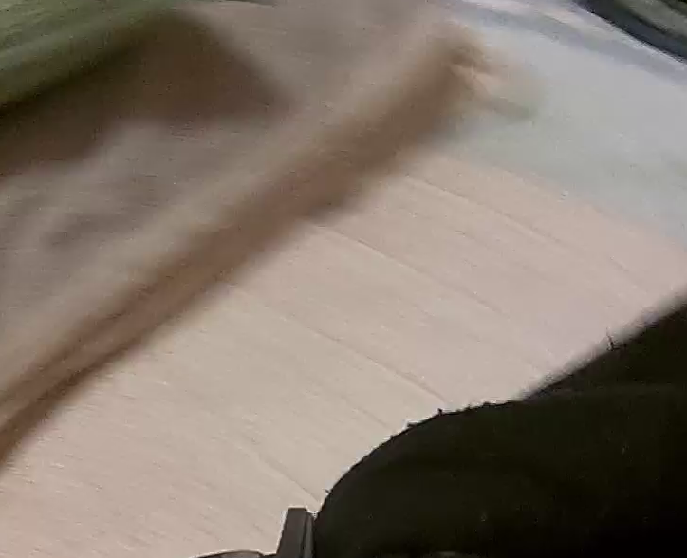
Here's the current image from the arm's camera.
The range from the camera to the surface at 306,181 is 16.5 inches.
In this image, the depth of the surface at 77,275 is roughly 14.2 inches.
The depth of the surface at 384,22 is 18.2 inches.
The camera sees the surface at 235,136 at a depth of 16.0 inches.
The range from the camera to the surface at 13,147 is 14.4 inches.
From the lens, the surface at 10,152 is about 14.3 inches away.
The surface at 223,290 sits 16.1 inches from the camera.
From the surface at 306,181 to the surface at 10,152 it is 6.8 inches.
